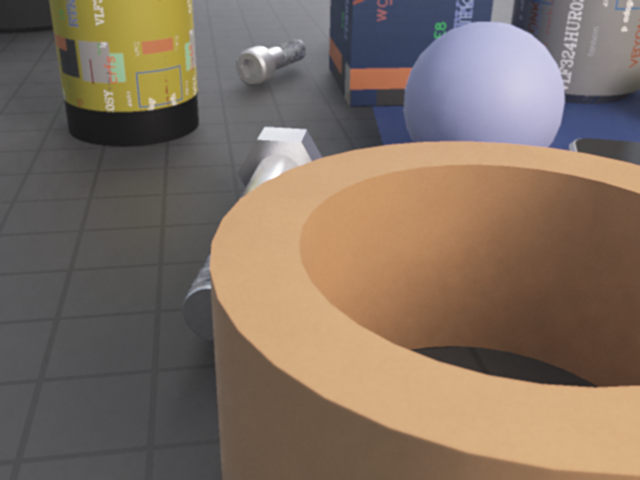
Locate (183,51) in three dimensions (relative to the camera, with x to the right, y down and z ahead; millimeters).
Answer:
(-56, -77, 301)

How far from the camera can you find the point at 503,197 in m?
0.163

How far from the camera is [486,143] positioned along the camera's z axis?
0.563 ft

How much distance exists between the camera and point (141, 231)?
23.4 cm

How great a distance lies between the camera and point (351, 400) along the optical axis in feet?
0.292

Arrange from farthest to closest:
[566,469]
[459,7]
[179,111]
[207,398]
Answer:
[459,7], [179,111], [207,398], [566,469]

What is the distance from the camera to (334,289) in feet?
0.509

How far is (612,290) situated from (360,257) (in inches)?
2.16

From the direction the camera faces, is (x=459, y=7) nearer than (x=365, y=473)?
No

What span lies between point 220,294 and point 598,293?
92mm

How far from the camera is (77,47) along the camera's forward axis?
286 mm

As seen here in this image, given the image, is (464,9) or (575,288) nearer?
(575,288)

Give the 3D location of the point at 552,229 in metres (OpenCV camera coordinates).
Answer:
(0.051, -0.002, 0.162)

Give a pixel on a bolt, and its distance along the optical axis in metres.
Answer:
[265,61], 0.378 metres

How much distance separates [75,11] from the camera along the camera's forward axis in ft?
0.917

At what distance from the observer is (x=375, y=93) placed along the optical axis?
1.157 ft

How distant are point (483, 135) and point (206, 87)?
0.185 m

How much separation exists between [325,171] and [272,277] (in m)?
0.045
